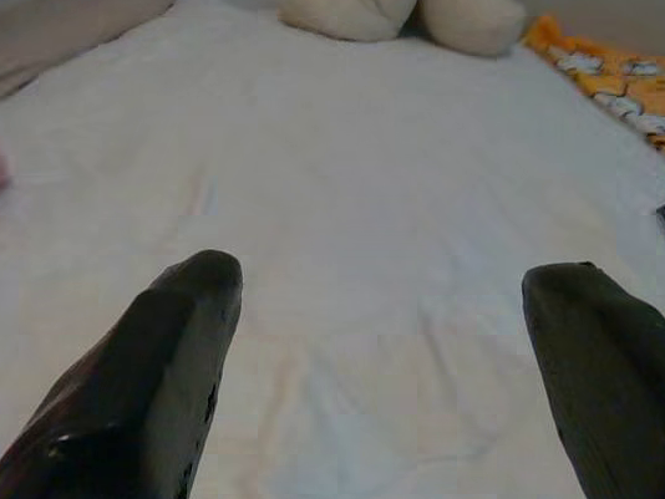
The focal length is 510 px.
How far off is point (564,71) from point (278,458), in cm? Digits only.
99.4
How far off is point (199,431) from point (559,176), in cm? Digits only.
58.8
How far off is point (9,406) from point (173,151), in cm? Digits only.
30.1
